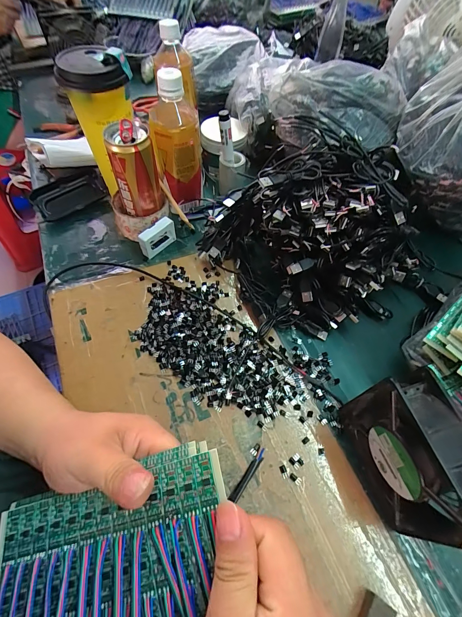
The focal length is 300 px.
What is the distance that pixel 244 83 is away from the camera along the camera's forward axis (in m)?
0.549

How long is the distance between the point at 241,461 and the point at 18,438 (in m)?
0.202

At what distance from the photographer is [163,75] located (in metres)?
0.354

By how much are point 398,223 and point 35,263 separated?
1.468 metres

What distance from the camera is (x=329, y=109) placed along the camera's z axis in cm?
42.9

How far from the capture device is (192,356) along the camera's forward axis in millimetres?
353

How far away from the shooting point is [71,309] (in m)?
0.391

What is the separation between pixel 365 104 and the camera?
0.441 meters

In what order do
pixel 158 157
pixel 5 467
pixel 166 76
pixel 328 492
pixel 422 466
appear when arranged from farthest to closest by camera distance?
1. pixel 158 157
2. pixel 166 76
3. pixel 328 492
4. pixel 5 467
5. pixel 422 466

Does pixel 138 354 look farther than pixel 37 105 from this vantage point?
No

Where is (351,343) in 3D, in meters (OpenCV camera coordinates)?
(0.159, 0.046, 0.389)

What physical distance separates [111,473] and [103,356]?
0.196 m

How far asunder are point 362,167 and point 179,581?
1.302 feet

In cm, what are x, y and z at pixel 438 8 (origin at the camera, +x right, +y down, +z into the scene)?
(43.7, -63.1, 62.4)

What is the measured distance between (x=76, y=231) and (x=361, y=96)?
0.477m

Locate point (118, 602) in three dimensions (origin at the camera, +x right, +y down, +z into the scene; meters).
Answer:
(-0.065, 0.170, 0.171)

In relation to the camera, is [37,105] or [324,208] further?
[37,105]

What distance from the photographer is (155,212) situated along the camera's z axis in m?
0.430

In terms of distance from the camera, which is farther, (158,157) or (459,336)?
(158,157)

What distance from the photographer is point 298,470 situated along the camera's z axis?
0.303 m

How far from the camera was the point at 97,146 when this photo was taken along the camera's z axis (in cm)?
42.8

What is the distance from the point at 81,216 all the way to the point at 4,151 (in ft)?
2.683

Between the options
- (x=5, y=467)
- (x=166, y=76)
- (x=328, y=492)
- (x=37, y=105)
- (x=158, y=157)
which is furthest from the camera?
(x=37, y=105)
